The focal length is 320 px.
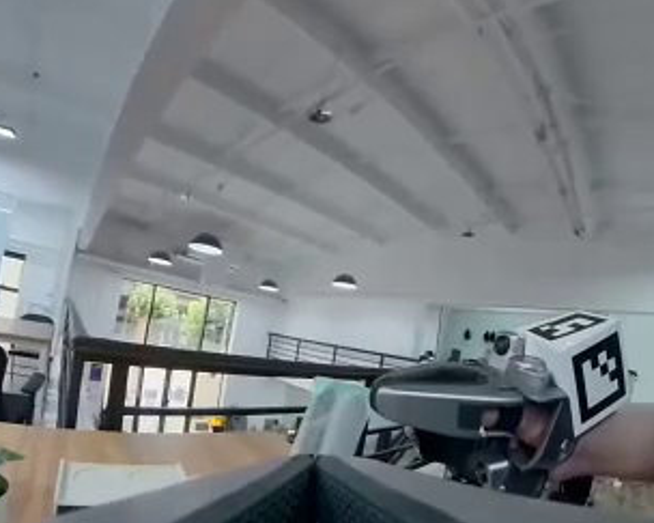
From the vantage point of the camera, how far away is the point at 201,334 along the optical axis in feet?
20.594

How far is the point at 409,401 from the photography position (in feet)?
0.694

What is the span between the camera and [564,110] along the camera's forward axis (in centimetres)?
262.8

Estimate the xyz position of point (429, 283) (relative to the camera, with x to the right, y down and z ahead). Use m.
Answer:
(2.015, 0.404, 6.250)

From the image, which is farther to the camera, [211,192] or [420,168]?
[211,192]

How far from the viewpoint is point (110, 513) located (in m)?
0.056

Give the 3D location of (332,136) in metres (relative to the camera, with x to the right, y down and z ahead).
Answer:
(0.080, -1.755, 4.464)

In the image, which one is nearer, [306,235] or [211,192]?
[211,192]

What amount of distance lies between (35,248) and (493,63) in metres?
6.540

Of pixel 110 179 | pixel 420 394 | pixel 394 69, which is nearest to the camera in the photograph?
pixel 420 394

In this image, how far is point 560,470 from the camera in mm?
199

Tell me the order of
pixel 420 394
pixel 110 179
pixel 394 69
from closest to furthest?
pixel 420 394, pixel 110 179, pixel 394 69

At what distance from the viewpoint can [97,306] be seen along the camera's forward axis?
227.09 inches

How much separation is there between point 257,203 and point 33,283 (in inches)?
164.31

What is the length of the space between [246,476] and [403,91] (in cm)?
379.2

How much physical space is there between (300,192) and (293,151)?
3.544 feet

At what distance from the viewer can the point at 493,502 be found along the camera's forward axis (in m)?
0.064

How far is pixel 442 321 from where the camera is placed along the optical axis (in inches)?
245.98

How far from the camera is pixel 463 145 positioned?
13.082 feet

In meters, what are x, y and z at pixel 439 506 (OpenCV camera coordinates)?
(0.029, 0.060, 0.065)

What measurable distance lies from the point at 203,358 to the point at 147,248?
6614mm

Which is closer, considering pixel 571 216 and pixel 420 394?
pixel 420 394

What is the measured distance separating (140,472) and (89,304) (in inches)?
270.09
